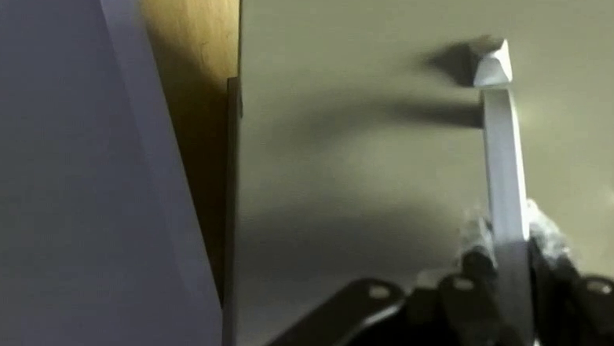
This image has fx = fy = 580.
How far is the spot at pixel column 191, row 32 beyond the spot at pixel column 601, row 181 as seen from the camera? In centimeters, please.
Answer:
41.4 cm
Could you figure out which of the pull handle at column 506, row 163 and the spot at pixel column 308, row 53 is farther away?
Answer:
the spot at pixel column 308, row 53
For this photo, is the spot at pixel column 386, row 311 or the spot at pixel column 392, row 99 closer to the camera?
Answer:
the spot at pixel column 386, row 311
The spot at pixel column 85, row 281: less than 40 cm from camera?
Answer:
no
I'd like to know the distance between the spot at pixel column 191, row 32 and the pull handle at column 506, row 163. In centimeters, please.
Answer:
48.0 cm
